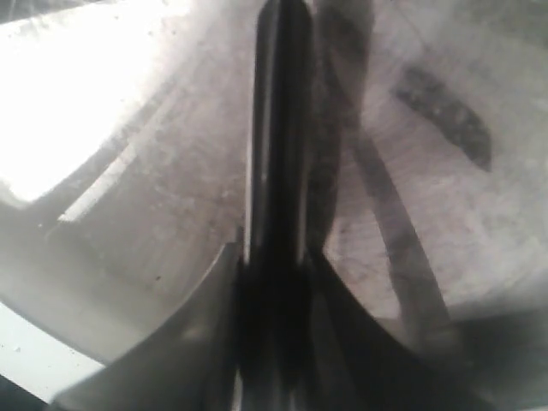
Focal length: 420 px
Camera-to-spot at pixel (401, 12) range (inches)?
The camera is 3.9 inches from the spot at pixel (401, 12).
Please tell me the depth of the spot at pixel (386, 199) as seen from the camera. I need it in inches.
Maybe 4.7 inches.
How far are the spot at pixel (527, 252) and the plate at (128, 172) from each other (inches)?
My estimate is 4.6 inches.
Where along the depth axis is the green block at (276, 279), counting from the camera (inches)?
I can't find the green block in this picture.
